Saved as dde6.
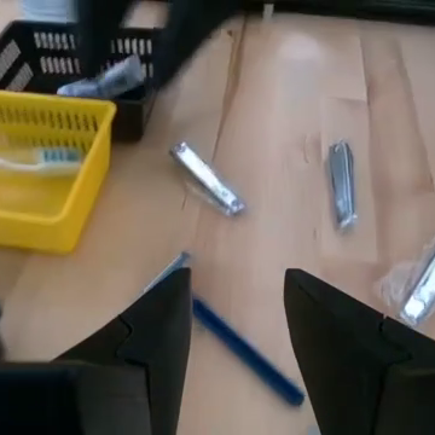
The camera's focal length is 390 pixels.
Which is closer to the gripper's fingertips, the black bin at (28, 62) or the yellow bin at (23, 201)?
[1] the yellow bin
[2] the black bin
1
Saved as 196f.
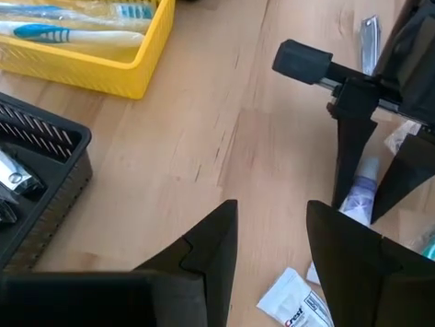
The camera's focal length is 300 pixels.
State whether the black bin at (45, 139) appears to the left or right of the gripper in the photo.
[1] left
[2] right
1
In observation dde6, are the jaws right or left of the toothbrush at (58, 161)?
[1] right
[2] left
1
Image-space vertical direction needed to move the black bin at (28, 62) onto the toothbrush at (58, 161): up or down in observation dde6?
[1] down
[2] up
1
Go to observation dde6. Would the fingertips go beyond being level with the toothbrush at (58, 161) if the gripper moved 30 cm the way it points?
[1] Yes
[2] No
1
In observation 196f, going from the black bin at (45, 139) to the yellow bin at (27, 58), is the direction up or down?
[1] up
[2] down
1
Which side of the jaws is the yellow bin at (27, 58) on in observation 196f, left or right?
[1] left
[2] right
1
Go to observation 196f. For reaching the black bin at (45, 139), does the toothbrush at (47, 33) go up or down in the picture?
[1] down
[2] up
1
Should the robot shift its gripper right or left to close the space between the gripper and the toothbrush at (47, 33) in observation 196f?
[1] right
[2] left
2
